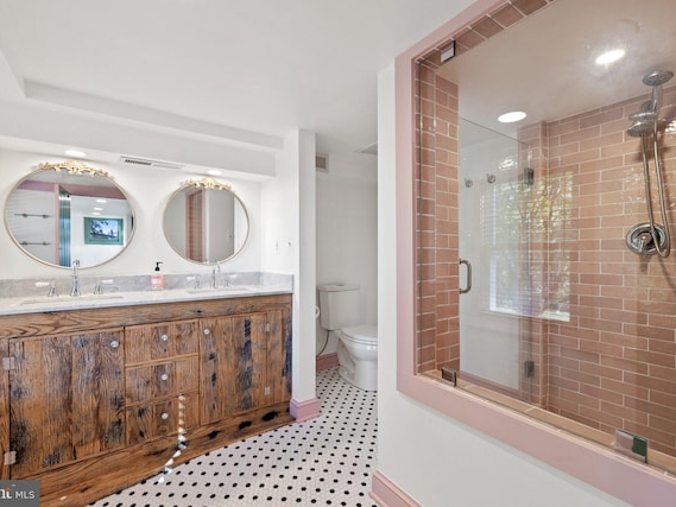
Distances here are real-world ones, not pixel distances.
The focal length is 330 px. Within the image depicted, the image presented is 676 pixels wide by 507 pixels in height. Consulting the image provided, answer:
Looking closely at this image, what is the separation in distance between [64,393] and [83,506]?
1.84ft

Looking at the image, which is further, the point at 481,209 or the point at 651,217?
the point at 481,209

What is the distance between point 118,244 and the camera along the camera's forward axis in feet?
7.87

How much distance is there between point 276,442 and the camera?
7.21 feet

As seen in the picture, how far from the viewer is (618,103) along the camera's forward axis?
5.50 feet

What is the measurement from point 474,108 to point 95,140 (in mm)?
2267

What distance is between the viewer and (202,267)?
275 cm

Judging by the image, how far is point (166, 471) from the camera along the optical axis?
1.91m

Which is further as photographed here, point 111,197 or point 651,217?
point 111,197

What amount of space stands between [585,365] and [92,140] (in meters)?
3.22

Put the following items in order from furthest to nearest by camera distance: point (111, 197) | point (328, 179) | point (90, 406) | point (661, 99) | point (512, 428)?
point (328, 179) → point (111, 197) → point (90, 406) → point (661, 99) → point (512, 428)

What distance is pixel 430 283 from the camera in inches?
63.0

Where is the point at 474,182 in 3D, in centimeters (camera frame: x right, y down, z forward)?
(82, -43, 200)

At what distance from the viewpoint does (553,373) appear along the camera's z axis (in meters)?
2.00

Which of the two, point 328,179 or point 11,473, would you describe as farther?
point 328,179

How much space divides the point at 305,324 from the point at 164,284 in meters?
1.14

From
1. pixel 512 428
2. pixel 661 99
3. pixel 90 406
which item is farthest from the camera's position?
pixel 90 406

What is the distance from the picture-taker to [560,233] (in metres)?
2.01

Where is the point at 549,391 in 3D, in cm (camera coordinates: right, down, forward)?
(121, 79, 190)

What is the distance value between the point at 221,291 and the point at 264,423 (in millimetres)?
1003

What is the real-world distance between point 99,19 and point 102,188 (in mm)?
1337

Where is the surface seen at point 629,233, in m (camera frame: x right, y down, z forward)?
(1.51, -0.11, 1.72)

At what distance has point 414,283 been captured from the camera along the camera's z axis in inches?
60.9
